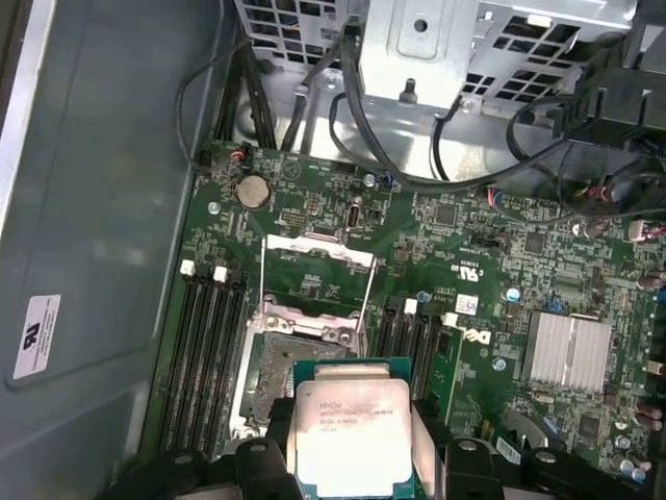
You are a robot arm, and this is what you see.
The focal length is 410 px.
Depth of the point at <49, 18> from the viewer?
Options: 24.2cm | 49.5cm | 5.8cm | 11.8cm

11.8cm

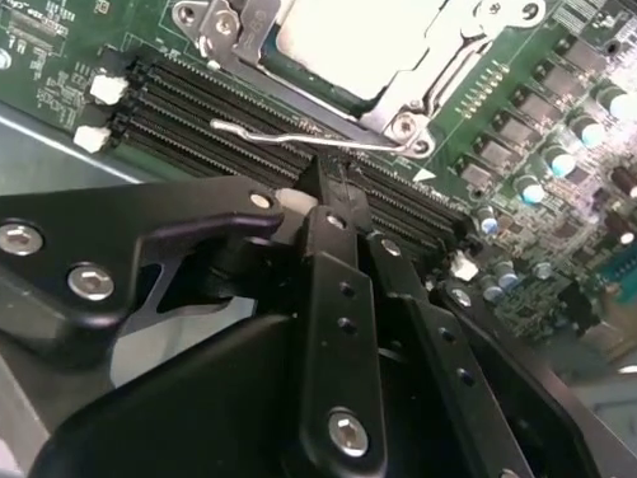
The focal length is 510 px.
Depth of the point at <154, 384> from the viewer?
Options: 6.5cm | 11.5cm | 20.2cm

6.5cm

